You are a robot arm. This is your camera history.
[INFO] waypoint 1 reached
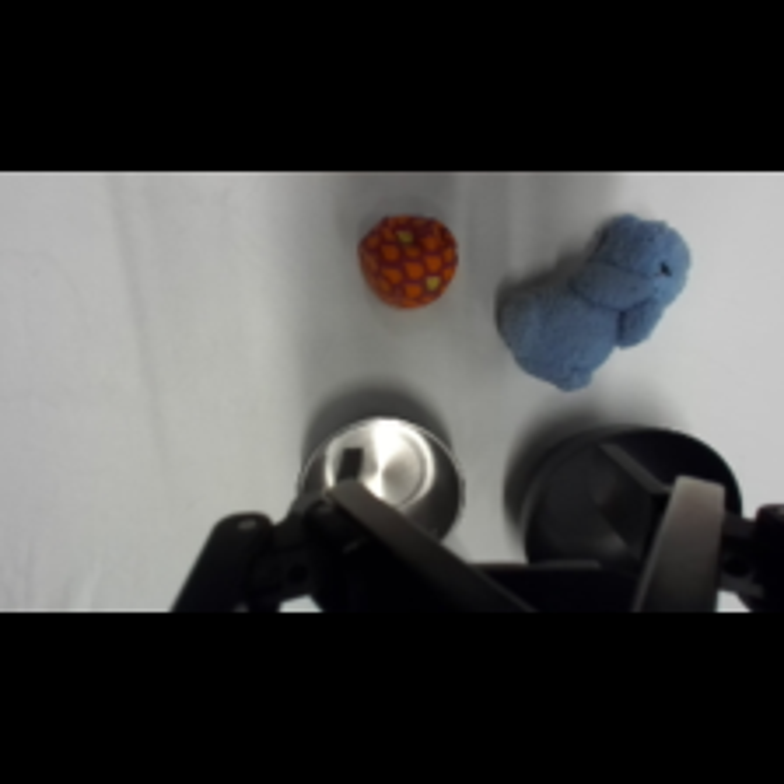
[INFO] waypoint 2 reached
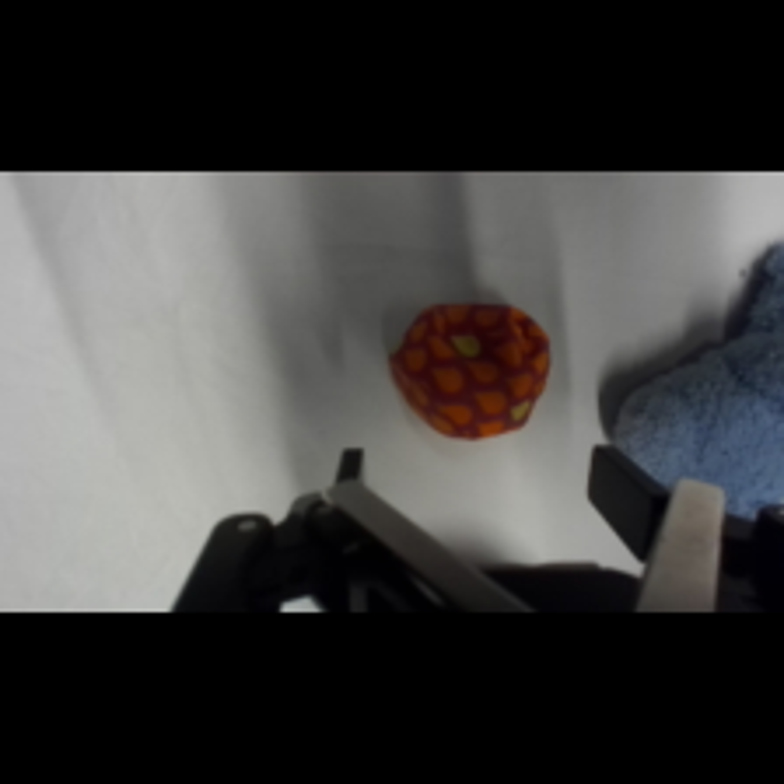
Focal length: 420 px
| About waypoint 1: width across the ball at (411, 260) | 7 cm. |
